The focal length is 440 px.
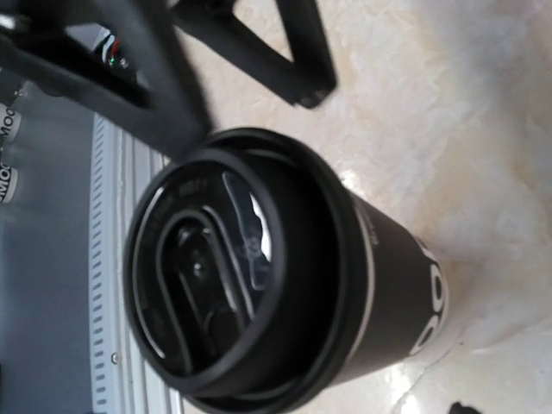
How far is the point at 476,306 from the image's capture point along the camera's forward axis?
182 millimetres

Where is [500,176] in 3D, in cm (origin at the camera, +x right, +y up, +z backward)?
(10.5, 1.4, -18.8)

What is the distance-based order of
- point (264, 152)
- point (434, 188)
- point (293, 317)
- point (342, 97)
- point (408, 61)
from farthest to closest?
point (342, 97)
point (408, 61)
point (434, 188)
point (264, 152)
point (293, 317)

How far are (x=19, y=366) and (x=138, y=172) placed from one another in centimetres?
33.1

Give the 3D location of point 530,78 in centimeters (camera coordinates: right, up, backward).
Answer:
(12.3, 6.2, -18.7)

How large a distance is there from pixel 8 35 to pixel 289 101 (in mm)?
90

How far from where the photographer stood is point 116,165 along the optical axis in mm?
437

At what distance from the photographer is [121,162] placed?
427mm

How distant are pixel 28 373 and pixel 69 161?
0.269 metres

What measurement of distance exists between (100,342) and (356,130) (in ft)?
0.973

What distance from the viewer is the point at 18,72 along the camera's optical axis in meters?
0.110

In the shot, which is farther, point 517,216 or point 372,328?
point 517,216

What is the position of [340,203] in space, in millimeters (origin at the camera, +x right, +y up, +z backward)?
(17, 1, -108)

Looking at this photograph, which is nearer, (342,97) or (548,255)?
(548,255)

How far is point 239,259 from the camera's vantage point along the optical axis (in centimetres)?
11.4

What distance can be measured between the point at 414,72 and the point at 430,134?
0.134ft

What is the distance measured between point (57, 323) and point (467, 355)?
42.6 centimetres

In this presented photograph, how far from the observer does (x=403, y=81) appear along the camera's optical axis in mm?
235

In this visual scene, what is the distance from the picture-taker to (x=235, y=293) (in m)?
0.113

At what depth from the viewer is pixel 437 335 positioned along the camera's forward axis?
0.626ft

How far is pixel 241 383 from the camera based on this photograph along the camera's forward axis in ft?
0.336

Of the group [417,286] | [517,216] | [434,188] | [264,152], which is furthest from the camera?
[434,188]

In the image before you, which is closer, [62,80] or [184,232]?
[62,80]
